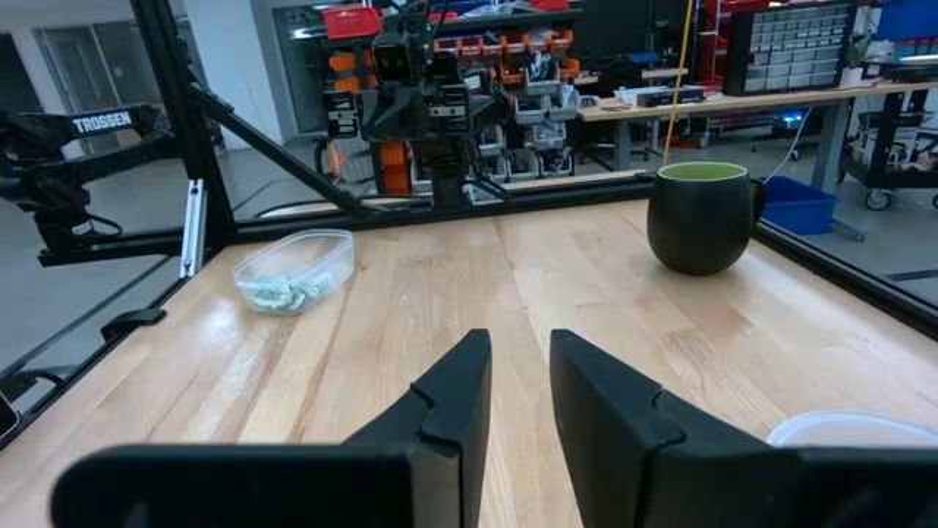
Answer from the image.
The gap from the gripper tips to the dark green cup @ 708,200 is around 42 cm.
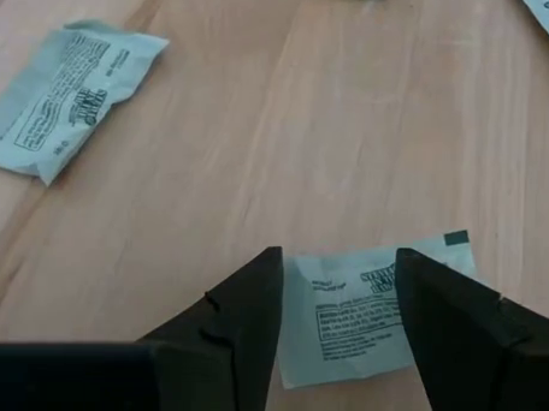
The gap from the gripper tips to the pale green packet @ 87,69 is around 10 cm.
